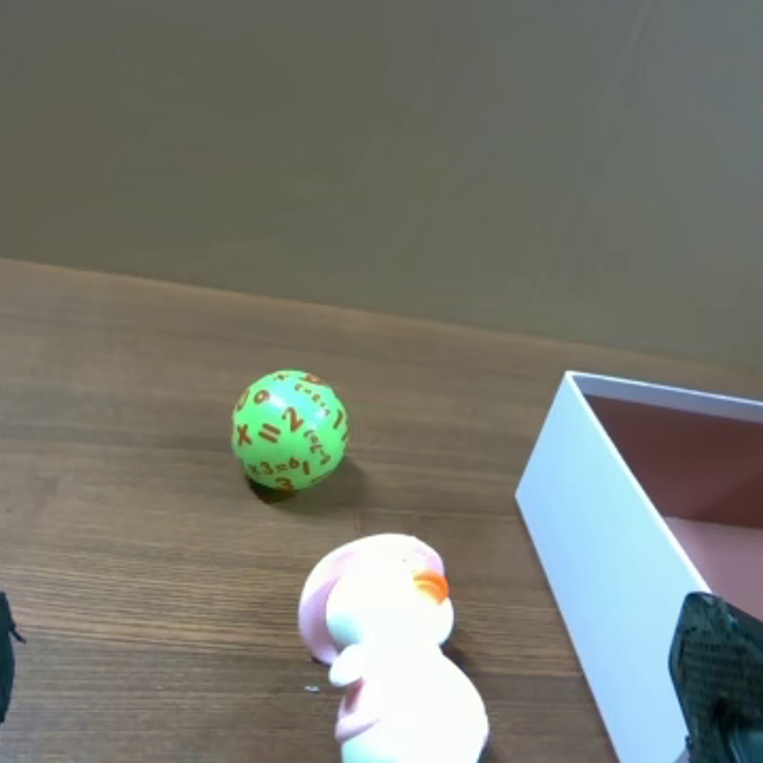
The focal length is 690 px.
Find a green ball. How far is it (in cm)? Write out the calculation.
Location: (291, 422)
Opposite edges: (259, 379), (319, 479)
Size in the image = √((319 − 259)² + (479 − 379)²) = 117 px
Physical size ≈ 6.2 cm
Distance from the camera = focal length × physical size / size in the image = 690 × 6.2 / 117 = 36.6 cm
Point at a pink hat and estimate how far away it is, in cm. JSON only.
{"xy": [380, 547], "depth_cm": 29.3}
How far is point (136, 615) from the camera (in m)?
0.293
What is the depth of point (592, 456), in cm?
33.0
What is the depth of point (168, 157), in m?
0.541
